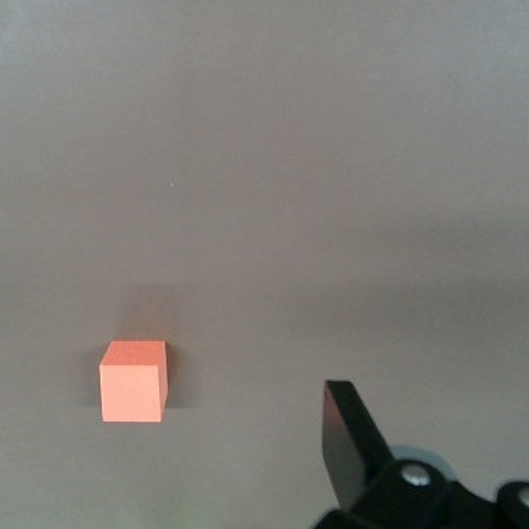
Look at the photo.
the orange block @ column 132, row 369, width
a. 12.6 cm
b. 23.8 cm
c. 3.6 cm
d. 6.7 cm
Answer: d. 6.7 cm
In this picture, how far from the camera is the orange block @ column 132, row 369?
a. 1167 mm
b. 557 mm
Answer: b. 557 mm
